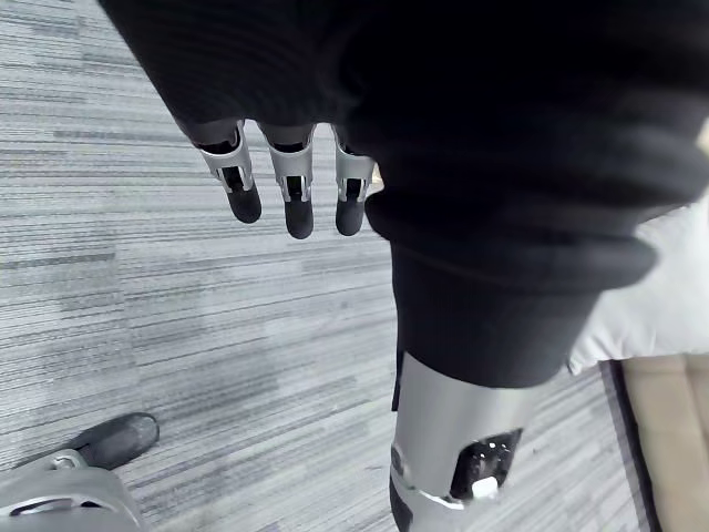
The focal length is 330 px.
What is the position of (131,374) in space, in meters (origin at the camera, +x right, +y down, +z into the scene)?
(-0.376, 0.157, 0.544)

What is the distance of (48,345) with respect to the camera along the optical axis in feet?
1.67

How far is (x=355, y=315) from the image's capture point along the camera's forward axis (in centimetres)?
73.8

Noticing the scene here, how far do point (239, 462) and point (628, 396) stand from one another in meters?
1.24

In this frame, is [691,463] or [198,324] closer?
[198,324]

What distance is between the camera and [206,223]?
63.7 cm

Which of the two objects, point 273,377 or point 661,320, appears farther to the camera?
point 661,320

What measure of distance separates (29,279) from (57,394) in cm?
18.0

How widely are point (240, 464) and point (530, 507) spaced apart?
0.71 meters

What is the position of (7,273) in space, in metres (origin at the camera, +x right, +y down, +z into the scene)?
(-0.540, -0.006, 0.503)

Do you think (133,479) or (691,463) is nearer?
(133,479)

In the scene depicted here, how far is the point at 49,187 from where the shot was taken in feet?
1.79

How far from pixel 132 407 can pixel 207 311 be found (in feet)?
0.60

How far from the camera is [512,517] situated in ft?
2.60

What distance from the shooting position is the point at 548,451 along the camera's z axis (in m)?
0.89

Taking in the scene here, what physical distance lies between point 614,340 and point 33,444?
131.0 cm

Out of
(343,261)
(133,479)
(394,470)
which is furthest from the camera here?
(343,261)

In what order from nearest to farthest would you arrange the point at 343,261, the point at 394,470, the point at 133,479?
1. the point at 394,470
2. the point at 133,479
3. the point at 343,261

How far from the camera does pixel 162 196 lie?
614mm

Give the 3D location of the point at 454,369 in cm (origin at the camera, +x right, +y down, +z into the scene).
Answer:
(1.7, 1.7, 6.2)

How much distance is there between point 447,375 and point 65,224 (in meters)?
0.70

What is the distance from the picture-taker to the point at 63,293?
528mm

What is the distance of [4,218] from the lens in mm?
514
